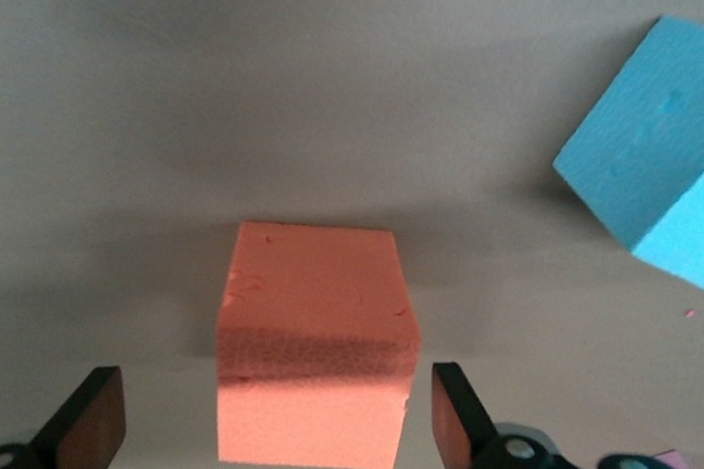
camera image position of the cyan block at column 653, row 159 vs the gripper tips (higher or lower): Higher
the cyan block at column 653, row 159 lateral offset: 4 inches to the right
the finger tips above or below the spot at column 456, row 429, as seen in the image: Above
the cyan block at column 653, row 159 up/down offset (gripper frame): 3 inches up
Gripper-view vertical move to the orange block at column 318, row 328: Up
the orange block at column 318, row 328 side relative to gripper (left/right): Right
